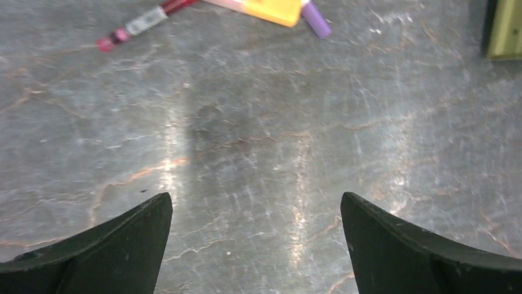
Left/right direction to push the red pen @ [128, 30] to the purple-capped marker @ [309, 16]: right.
The horizontal direction the orange highlighter @ [280, 15] must move in the image to reach the red pen @ [128, 30] is left.
